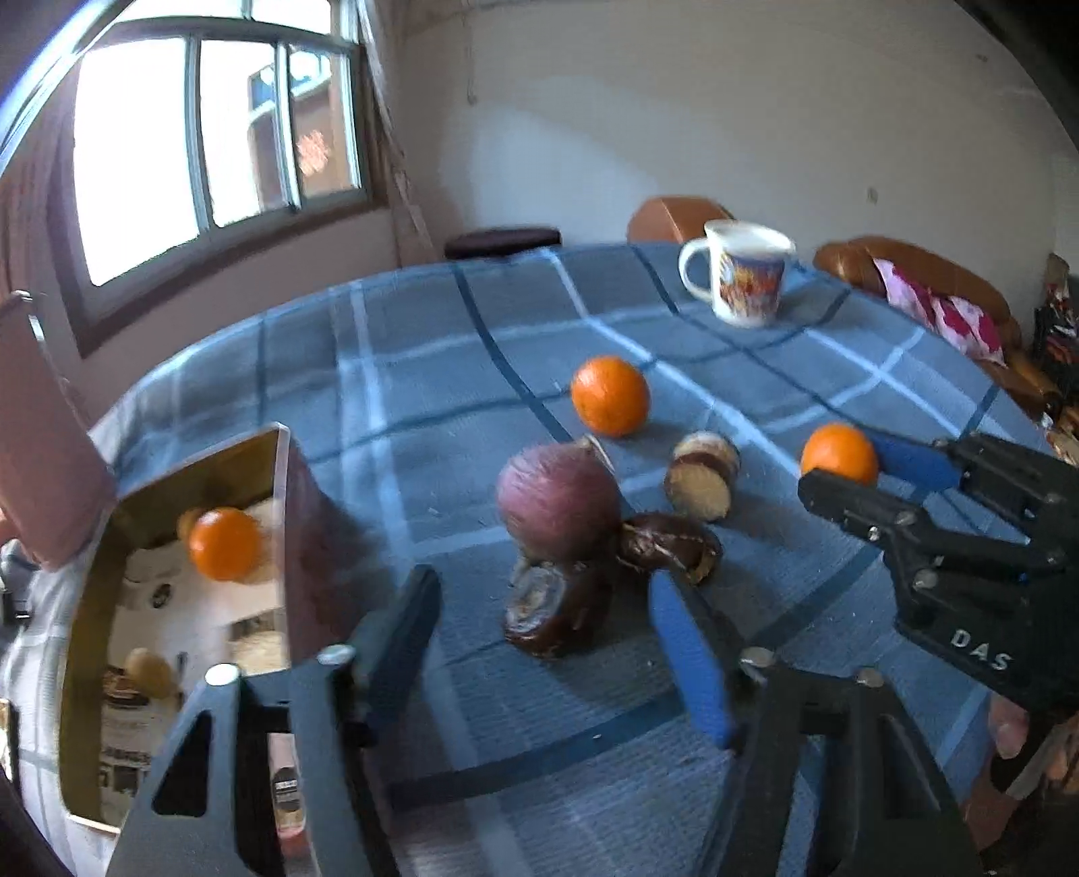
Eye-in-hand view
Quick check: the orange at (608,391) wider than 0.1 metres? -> no
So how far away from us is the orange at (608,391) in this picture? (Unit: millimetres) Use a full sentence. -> Looking through the camera, the orange at (608,391) is about 221 millimetres away.
